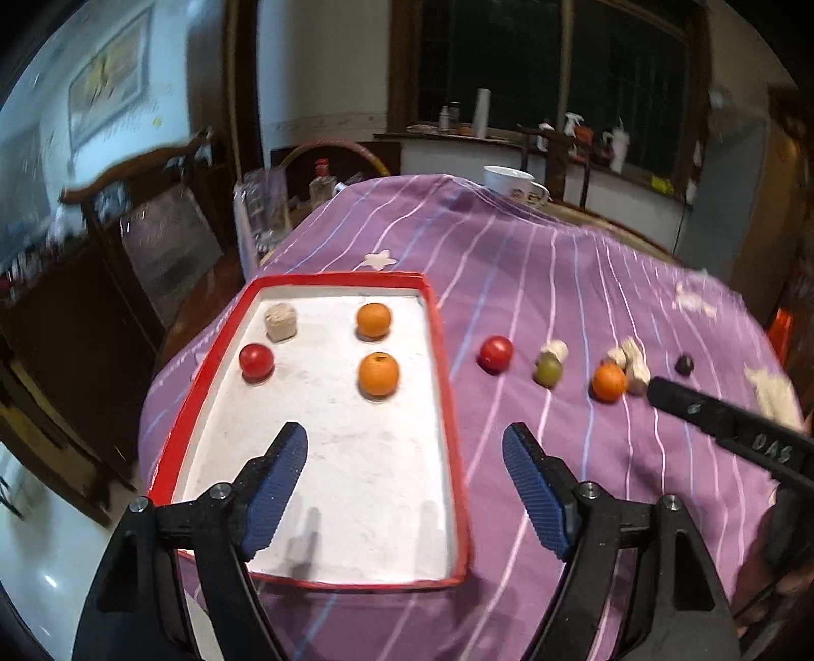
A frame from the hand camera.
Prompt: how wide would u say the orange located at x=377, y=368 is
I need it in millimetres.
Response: 32 millimetres.

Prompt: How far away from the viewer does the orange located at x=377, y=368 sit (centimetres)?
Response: 23.7 centimetres.

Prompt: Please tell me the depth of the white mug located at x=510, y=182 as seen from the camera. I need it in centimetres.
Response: 52.5 centimetres.

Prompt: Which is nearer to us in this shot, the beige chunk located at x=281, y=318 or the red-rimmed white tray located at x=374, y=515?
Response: The red-rimmed white tray.

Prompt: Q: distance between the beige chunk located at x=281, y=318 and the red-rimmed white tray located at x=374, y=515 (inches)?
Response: 7.7 inches.

